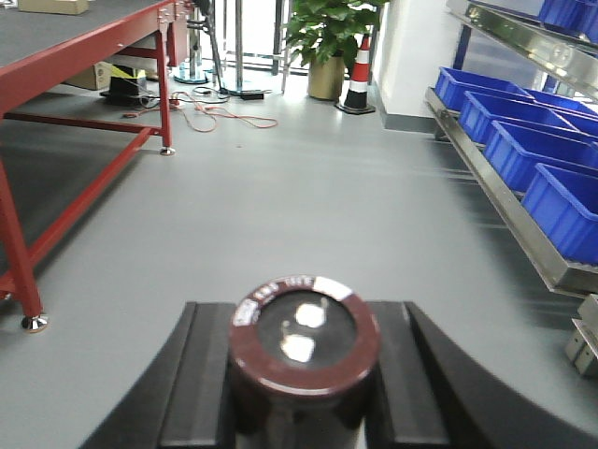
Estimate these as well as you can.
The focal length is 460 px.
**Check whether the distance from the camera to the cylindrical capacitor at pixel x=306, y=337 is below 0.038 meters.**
no

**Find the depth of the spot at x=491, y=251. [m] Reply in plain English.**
Measured from the camera, the spot at x=491, y=251 is 2.044 meters away.

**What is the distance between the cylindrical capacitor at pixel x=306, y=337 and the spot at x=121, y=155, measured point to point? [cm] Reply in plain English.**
distance from the cylindrical capacitor at pixel x=306, y=337 to the spot at x=121, y=155 is roughly 227.2 centimeters

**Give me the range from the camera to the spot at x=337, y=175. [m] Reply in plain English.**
The spot at x=337, y=175 has a depth from the camera of 2.521 meters.

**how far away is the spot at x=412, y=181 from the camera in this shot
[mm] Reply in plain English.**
Looking through the camera, the spot at x=412, y=181 is about 2536 millimeters away.

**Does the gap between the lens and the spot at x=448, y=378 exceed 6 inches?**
no

